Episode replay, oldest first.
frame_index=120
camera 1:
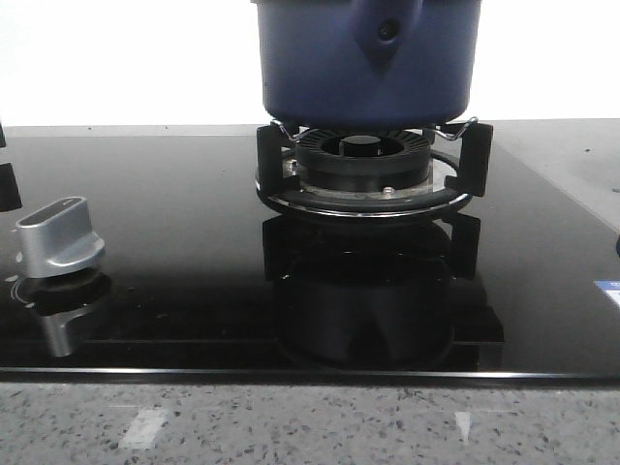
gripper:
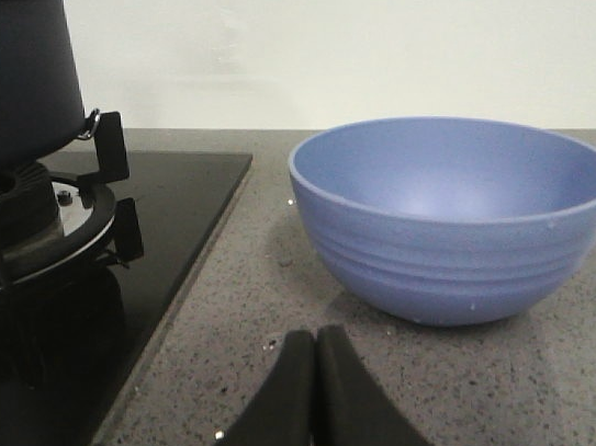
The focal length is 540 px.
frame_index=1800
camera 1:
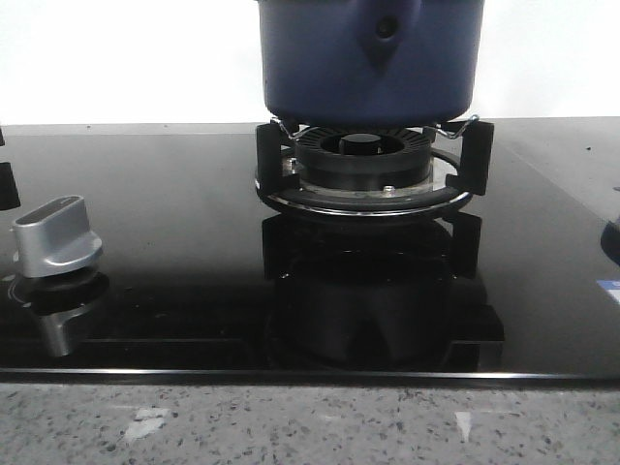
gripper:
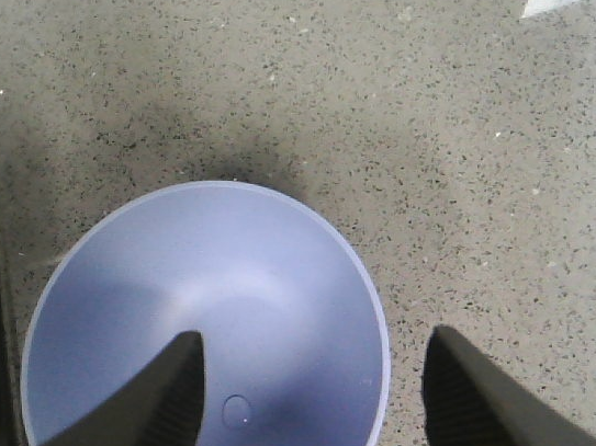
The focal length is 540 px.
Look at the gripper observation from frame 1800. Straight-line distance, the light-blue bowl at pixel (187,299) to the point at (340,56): 17.3 centimetres.
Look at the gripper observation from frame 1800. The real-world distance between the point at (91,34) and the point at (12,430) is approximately 24.3 centimetres.
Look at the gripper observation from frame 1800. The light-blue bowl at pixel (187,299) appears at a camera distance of 29.2 centimetres.
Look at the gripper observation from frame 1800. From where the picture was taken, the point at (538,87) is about 31.0 centimetres away.
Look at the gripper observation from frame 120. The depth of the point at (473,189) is 31.9 centimetres.
